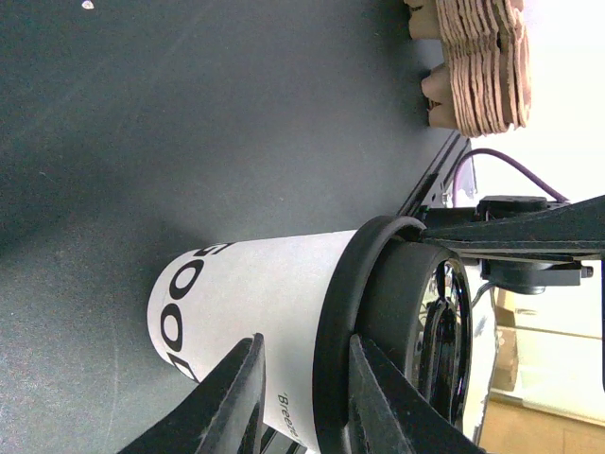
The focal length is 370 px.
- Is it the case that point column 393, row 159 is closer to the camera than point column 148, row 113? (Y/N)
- N
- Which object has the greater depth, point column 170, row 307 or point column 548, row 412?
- point column 548, row 412
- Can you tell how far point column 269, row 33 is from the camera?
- 233 mm
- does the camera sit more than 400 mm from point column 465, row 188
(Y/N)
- Y
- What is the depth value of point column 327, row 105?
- 286 mm
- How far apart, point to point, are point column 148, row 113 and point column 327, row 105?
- 154 mm
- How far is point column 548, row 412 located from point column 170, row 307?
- 4244 mm
